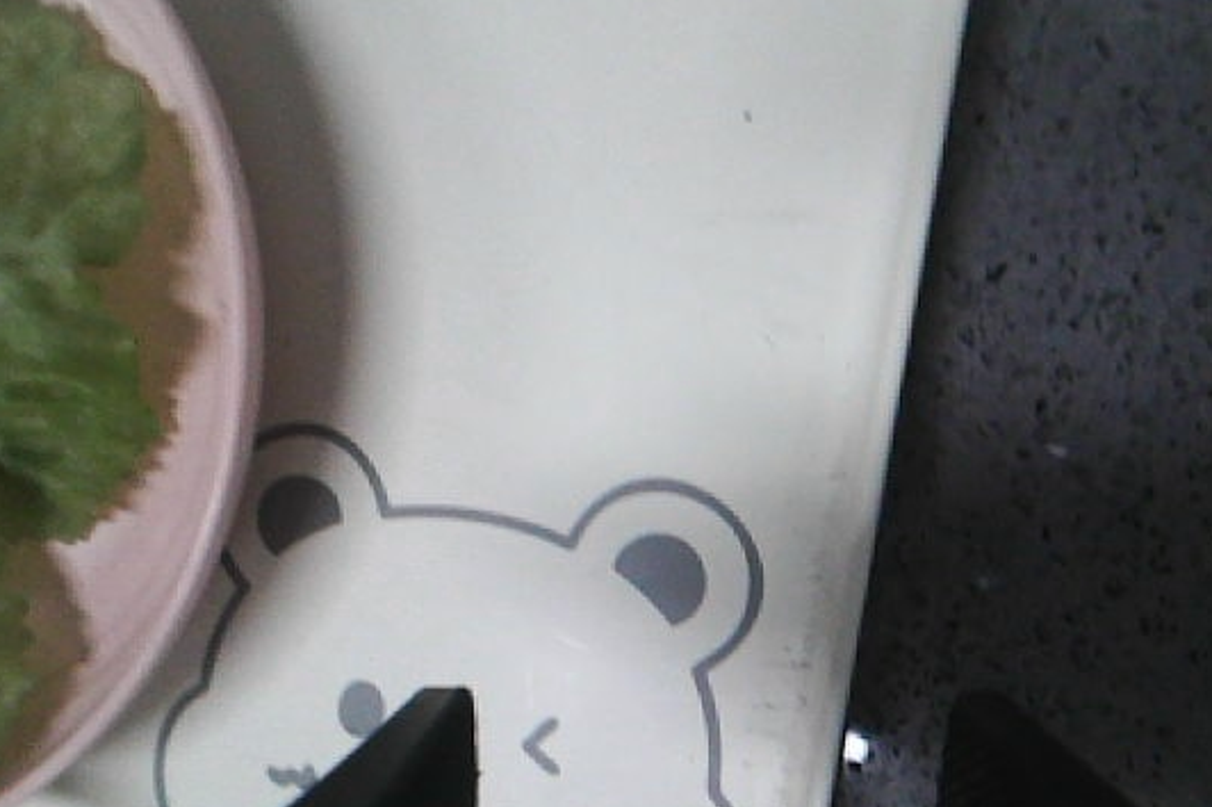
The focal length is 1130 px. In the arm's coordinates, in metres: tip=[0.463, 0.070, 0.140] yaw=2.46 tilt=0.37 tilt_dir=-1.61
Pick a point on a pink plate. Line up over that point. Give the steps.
Pink plate: pixel (135, 577)
Spot straight below the gripper: (805, 638)
Gap right in the picture: about -0.130 m
Gap up in the picture: about 0.003 m
Picture right, in the arm's axes = (cos(yaw), sin(yaw)) = (cos(2.46), sin(2.46)) = (-0.777, 0.630)
Picture up, in the arm's axes = (-sin(yaw), cos(yaw)) = (-0.630, -0.777)
Move = gap right * picture right + gap up * picture up = -0.130 * (-0.777, 0.630) + 0.003 * (-0.630, -0.777) = (0.099, -0.084) m
New position = tip + move = (0.463, 0.070) + (0.099, -0.084) = (0.562, -0.014) m
Distance to move = sqrt(0.099^2 + (-0.084)^2) = 0.130 m
Lined up before moving (within 0.02 m)? 0.130 >= 0.02, so no
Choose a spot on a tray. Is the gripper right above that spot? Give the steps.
Tray: pixel (591, 231)
Spot straight below the gripper: (805, 638)
Gap right in the picture: about -0.040 m
Gap up in the picture: about 0.069 m
Picture right, in the arm's axes = (cos(yaw), sin(yaw)) = (cos(2.46), sin(2.46)) = (-0.777, 0.630)
Picture up, in the arm's axes = (-sin(yaw), cos(yaw)) = (-0.630, -0.777)
Move = gap right * picture right + gap up * picture up = -0.040 * (-0.777, 0.630) + 0.069 * (-0.630, -0.777) = (-0.012, -0.079) m
New position = tip + move = (0.463, 0.070) + (-0.012, -0.079) = (0.451, -0.009) m
Distance to move = sqrt((-0.012)^2 + (-0.079)^2) = 0.080 m
Lined up (within 0.02 m)? 0.080 >= 0.02, so no
